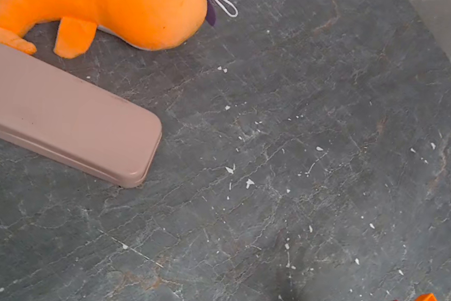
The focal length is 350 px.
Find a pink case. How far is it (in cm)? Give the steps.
Location: (14, 97)
Edges: (35, 151), (68, 73)
Size in pixels = sqrt((68 - 35)^2 + (151 - 73)^2) = 85 px
Physical size: about 6.9 cm
Distance = focal length * physical size / size in pixels = 350 * 6.9 / 85 = 28.4 cm
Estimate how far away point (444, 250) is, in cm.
42.9
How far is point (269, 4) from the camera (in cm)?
50.0
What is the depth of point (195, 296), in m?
0.295
